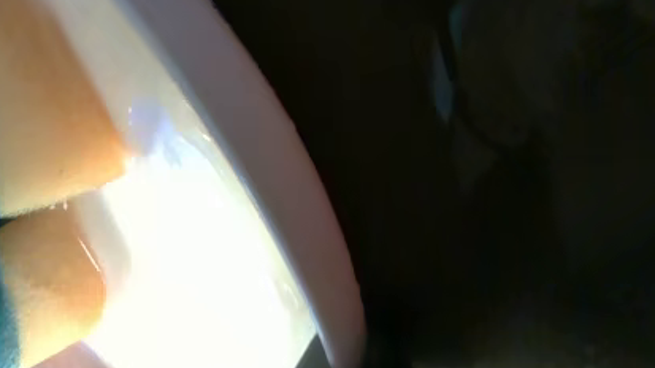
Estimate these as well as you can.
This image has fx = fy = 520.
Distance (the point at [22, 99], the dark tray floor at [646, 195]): 12 centimetres
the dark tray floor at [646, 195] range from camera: 6 centimetres
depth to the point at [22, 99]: 11 centimetres
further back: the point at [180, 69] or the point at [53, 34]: the point at [53, 34]
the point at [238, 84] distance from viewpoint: 8 centimetres
